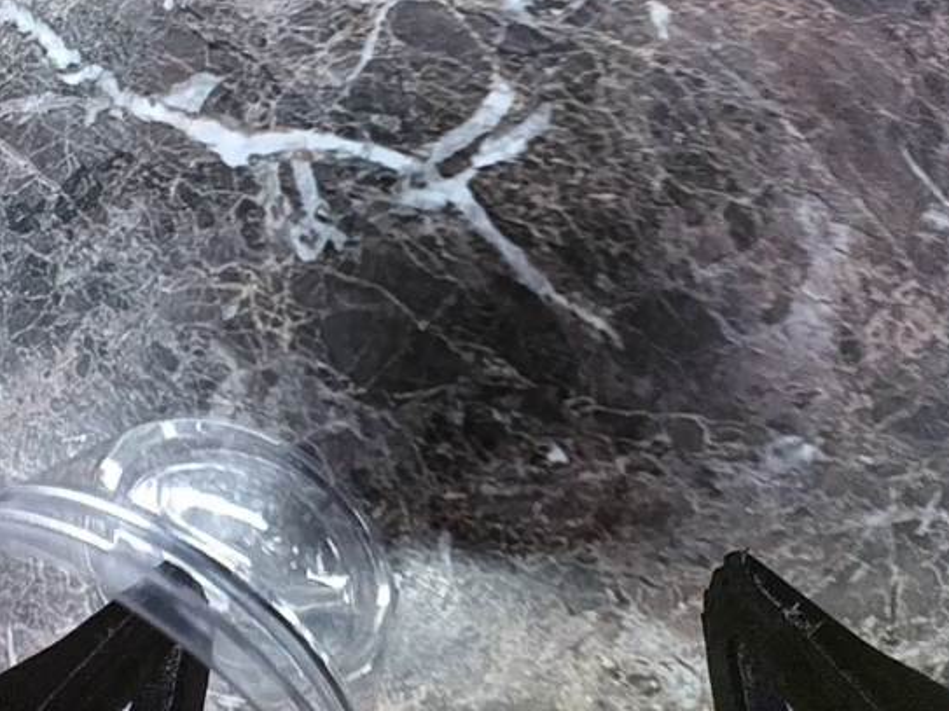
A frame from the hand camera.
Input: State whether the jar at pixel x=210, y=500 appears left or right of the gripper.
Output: Left, judging by the image.
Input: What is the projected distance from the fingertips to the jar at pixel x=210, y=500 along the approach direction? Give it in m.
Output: Roughly 0.026 meters ahead of the tips.
